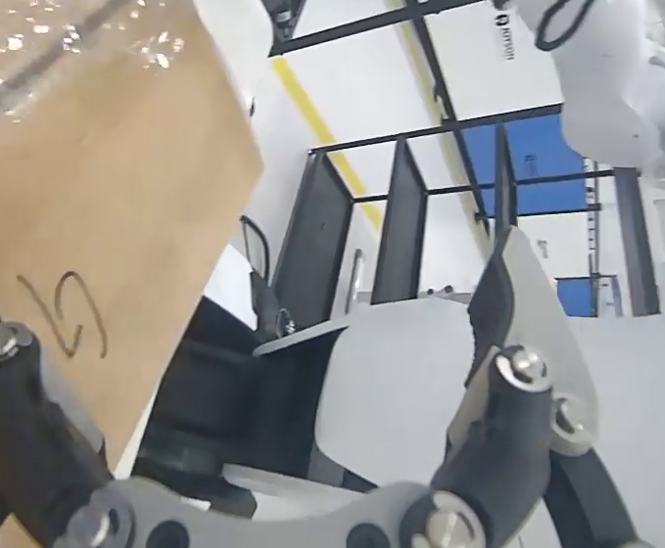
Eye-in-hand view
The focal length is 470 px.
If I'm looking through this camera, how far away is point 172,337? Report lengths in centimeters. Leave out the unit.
19.2

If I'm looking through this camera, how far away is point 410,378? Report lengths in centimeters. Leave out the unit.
45.8

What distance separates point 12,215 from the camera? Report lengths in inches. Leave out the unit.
4.8

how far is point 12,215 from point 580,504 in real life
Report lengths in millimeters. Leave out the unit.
147

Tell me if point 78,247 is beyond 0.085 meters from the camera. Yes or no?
Yes

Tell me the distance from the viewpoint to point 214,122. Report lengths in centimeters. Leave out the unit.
21.2

